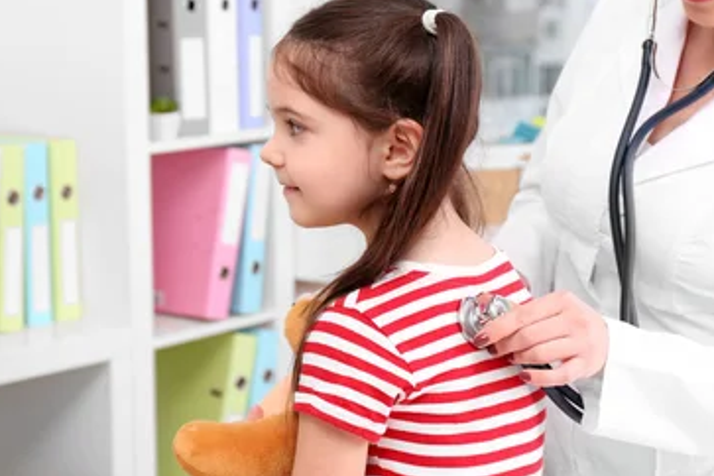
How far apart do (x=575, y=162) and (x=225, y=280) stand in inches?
43.7

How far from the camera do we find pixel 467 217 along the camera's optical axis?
125 centimetres

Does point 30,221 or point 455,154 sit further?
point 30,221

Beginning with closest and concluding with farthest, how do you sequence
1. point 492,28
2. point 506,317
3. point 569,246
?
point 506,317 → point 569,246 → point 492,28

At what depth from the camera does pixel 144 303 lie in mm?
2323

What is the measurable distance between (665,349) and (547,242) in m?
0.35

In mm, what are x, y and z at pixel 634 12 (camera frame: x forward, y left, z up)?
(1635, -312, 254)

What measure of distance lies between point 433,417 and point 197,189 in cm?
143

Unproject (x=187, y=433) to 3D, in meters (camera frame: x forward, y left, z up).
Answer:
(1.17, 0.14, -0.16)

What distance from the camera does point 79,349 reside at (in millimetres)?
2238

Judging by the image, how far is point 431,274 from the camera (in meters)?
1.16

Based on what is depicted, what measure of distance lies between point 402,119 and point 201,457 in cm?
32

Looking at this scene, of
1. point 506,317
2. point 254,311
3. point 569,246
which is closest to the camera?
point 506,317

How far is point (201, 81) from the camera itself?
244 cm

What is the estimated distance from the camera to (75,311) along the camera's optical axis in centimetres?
235

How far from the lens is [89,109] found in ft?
7.52

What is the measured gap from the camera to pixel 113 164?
2273 mm

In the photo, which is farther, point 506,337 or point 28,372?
point 28,372

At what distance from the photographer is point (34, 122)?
237cm

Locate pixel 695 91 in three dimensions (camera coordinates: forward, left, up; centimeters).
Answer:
(141, -33, 14)

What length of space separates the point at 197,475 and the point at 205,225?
4.44 feet

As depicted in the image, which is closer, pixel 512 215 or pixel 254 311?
pixel 512 215

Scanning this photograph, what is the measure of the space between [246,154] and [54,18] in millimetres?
400
